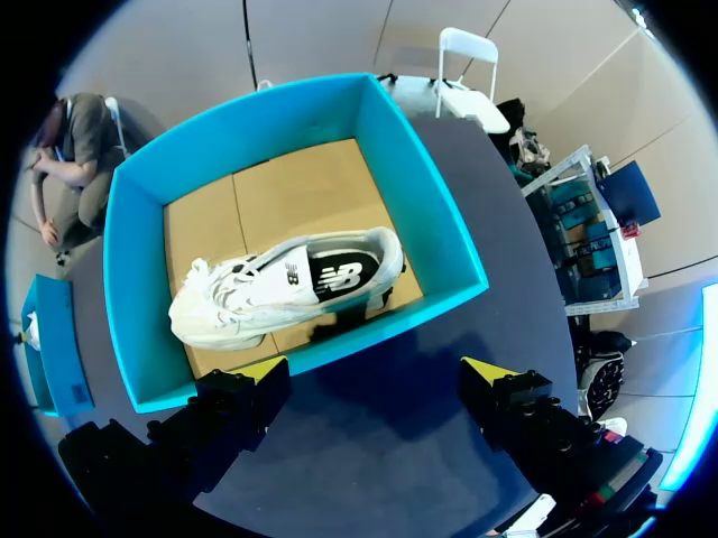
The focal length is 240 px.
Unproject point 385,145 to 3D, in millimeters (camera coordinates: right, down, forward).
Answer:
(13, -166, 268)

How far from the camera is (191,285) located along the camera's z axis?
20.0cm

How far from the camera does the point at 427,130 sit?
15.69 inches

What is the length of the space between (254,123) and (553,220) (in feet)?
4.542

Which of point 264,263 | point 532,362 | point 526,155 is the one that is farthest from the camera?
point 526,155

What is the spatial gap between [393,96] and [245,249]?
181.1 cm

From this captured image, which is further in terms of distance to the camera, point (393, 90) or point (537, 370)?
point (393, 90)

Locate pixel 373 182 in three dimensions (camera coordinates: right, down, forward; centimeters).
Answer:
(-0.3, -14.3, 34.2)

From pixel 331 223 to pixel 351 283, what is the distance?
10.3cm

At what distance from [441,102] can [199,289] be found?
131.7cm

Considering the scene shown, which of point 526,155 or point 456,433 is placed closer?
point 456,433

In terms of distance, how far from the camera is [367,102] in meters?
0.258

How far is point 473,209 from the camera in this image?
1.246 ft

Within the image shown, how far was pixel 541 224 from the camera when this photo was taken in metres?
1.106

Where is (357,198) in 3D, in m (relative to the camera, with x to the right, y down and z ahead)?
(-0.026, -0.112, 0.332)

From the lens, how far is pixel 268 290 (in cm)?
19.6

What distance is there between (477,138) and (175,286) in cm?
63.3

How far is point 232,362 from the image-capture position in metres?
0.259

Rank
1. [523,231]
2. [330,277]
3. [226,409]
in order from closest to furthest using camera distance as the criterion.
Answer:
[226,409]
[330,277]
[523,231]

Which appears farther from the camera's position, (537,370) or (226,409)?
(537,370)

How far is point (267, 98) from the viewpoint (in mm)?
203

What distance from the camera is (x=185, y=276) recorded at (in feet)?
0.860

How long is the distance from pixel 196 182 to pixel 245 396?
1.187 feet
